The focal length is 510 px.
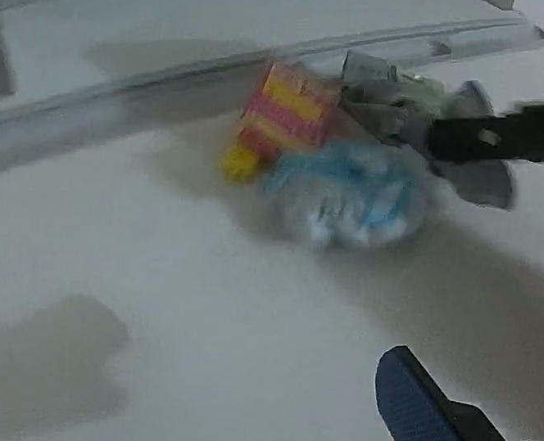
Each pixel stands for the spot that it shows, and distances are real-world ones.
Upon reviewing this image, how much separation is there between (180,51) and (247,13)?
0.266 ft

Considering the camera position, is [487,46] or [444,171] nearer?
[444,171]

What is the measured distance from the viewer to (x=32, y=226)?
213 millimetres

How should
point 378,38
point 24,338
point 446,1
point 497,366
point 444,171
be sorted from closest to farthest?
point 24,338 → point 497,366 → point 444,171 → point 378,38 → point 446,1

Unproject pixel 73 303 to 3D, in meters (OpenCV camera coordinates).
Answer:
(-0.079, 0.034, 0.190)

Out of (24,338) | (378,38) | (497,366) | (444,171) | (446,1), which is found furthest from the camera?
(446,1)

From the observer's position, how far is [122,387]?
171 mm

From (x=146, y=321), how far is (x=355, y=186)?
0.10 m

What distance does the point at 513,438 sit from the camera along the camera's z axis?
0.17 m

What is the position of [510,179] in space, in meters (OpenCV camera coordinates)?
(0.113, -0.018, 0.215)

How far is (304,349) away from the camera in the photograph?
19.2cm

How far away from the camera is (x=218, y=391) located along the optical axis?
0.18 meters

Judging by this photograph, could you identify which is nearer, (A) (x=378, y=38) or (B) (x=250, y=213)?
(B) (x=250, y=213)

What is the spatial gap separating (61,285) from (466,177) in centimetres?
18.4

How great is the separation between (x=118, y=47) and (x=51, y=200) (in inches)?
5.66

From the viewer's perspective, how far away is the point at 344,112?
10.79 inches

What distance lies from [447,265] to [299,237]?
7.4 centimetres

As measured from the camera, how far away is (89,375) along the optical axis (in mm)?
172

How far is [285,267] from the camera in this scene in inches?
8.52

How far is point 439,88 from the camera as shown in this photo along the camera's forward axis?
290 millimetres

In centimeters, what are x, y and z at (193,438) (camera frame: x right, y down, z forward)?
(-2.5, 7.6, 16.3)

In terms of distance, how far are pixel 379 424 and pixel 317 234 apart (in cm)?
8.4

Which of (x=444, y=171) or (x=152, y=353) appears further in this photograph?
(x=444, y=171)
